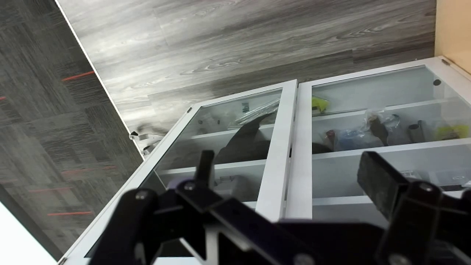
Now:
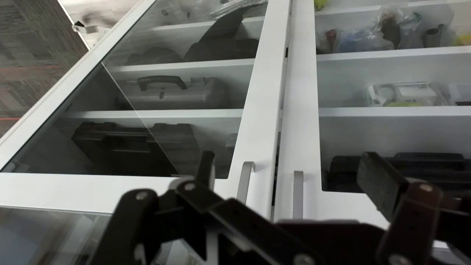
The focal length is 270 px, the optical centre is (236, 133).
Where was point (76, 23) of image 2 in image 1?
[132, 133]
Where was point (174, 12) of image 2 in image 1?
[207, 119]
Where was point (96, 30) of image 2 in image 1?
[147, 137]
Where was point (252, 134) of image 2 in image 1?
hidden
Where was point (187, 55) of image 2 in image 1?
[217, 158]
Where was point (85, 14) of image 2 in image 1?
[139, 126]
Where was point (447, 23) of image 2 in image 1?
[425, 119]
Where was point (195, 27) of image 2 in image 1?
[224, 135]
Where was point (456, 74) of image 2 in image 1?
[431, 163]
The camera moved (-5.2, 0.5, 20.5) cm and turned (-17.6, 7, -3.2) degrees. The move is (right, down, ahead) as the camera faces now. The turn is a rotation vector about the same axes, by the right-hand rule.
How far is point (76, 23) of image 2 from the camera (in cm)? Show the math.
Same point in image 1: (132, 133)
Lens distortion: small
With the camera's turn undone = (132, 133) rotated by (17.6, -7, 3.2) degrees = (87, 37)
Shift in y = 37 - 23 = 14 px
Pixels from centre = 37 - 133 = -96 px
Depth = (focal length × move down - pixels from centre × move ahead) / shift = (270 × 0.5 - (-96) × 20.5) / 14 = (135 - (-1968)) / 14 = 2103 / 14 = 150.2 cm
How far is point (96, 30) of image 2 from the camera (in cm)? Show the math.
Same point in image 1: (147, 137)
Lens distortion: small
With the camera's turn undone = (147, 137) rotated by (17.6, -7, 3.2) degrees = (105, 43)
Shift in y = 43 - 30 = 13 px
Pixels from centre = 43 - 133 = -90 px
Depth = (focal length × move down - pixels from centre × move ahead) / shift = (270 × 0.5 - (-90) × 20.5) / 13 = (135 - (-1845)) / 13 = 1980 / 13 = 152.3 cm
